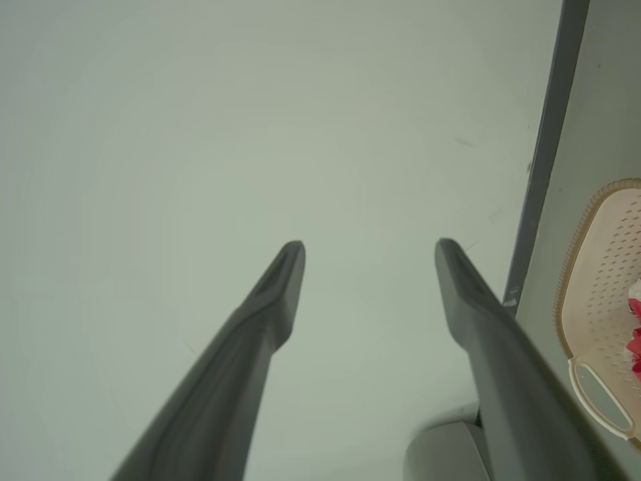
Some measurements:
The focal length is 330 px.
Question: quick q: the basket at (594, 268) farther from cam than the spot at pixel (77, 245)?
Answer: no

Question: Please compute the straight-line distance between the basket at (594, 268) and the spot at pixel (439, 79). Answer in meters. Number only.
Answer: 0.345

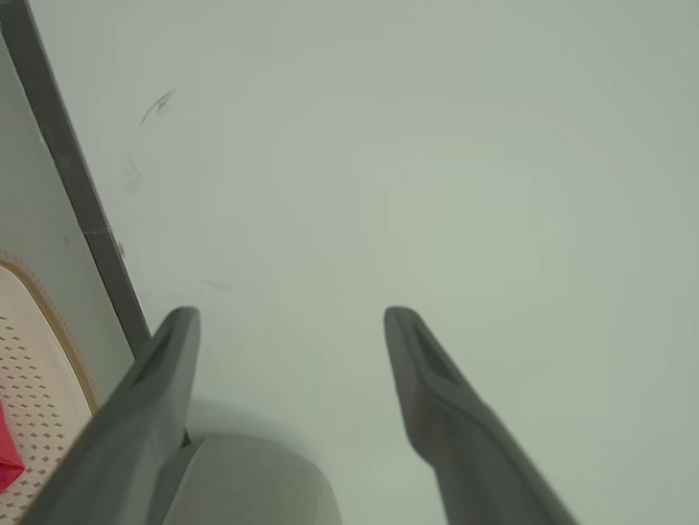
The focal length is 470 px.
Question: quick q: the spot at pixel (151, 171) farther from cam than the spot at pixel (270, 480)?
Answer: no

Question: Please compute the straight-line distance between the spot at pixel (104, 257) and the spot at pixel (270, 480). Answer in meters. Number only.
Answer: 0.408

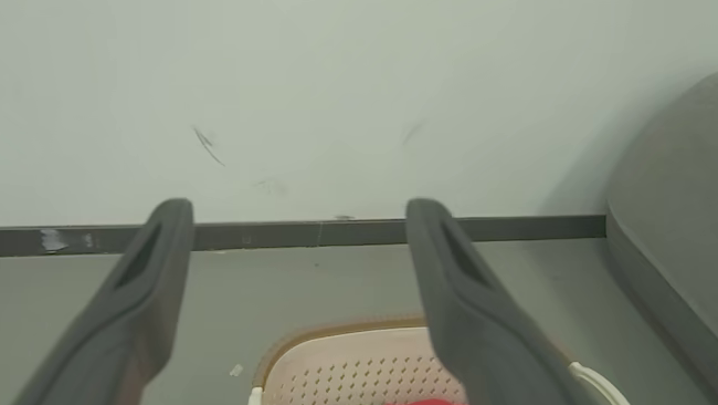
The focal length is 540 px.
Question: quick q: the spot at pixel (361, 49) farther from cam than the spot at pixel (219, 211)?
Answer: no

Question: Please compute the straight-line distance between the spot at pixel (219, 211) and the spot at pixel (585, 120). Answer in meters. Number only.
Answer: 0.487

